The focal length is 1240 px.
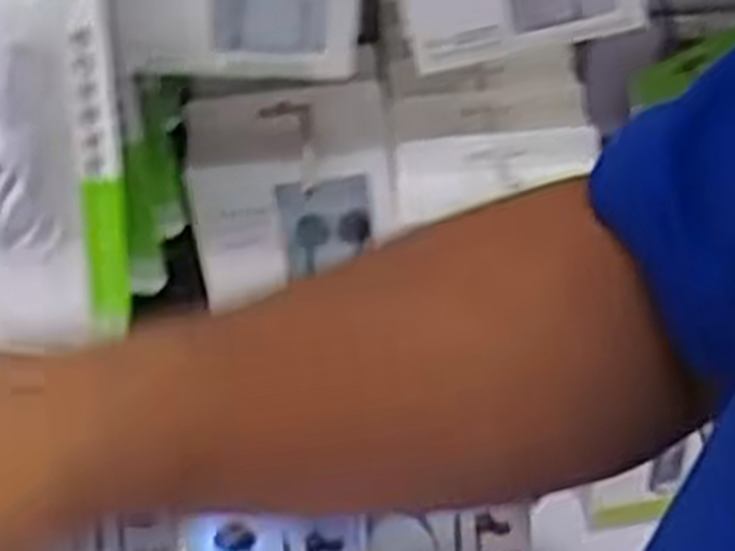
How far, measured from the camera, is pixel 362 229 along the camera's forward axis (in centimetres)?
56.5

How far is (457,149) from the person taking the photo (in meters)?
0.535

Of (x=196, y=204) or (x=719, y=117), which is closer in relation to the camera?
(x=719, y=117)

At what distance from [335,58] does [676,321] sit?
17.1 cm

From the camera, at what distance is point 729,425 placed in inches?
13.05

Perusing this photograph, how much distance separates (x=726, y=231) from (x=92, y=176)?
237 millimetres

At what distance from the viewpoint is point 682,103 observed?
0.367m

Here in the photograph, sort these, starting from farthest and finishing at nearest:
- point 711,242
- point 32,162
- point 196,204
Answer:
1. point 196,204
2. point 32,162
3. point 711,242

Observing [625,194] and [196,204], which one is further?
[196,204]

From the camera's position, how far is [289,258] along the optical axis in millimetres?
573

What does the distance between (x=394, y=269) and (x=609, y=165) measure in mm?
95

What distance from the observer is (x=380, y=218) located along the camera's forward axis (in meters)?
0.563

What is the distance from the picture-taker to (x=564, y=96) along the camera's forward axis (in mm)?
557

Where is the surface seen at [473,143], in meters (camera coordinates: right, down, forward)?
(0.046, -0.057, 0.534)

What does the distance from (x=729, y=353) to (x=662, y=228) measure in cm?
4.7

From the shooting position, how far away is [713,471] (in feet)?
1.112

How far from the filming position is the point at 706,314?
0.346 metres

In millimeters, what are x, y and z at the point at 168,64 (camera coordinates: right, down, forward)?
(-74, -78, 460)

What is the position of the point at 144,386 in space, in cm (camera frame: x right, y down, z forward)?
(-5.2, 2.6, 29.6)

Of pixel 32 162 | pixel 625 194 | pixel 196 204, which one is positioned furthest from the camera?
pixel 196 204

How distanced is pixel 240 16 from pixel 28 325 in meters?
0.165

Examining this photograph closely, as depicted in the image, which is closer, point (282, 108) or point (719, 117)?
point (719, 117)
